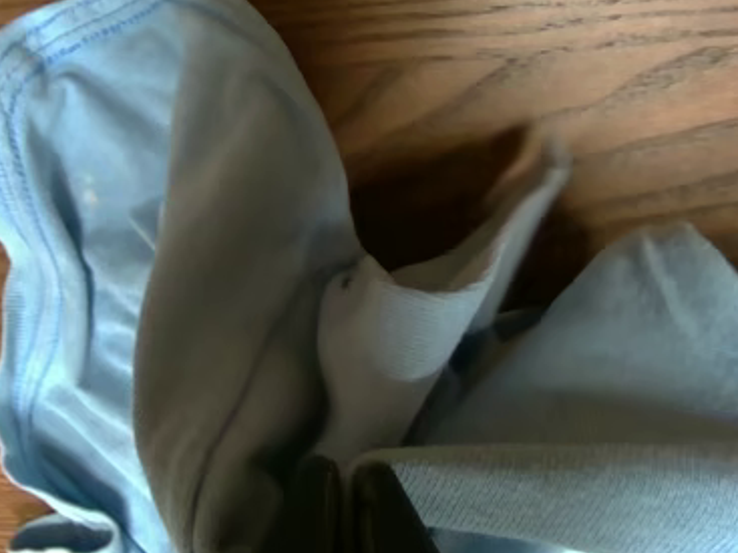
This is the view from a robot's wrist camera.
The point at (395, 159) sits 0.19m from the camera.
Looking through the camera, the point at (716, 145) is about 0.18m away.
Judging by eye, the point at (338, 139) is 0.19m from the camera.
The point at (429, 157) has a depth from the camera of 0.19m.
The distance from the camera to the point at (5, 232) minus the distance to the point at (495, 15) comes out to 0.03m.
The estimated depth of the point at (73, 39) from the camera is 0.18m.
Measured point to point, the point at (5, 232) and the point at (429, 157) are 0.13m apart.
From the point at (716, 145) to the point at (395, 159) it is 0.09m.
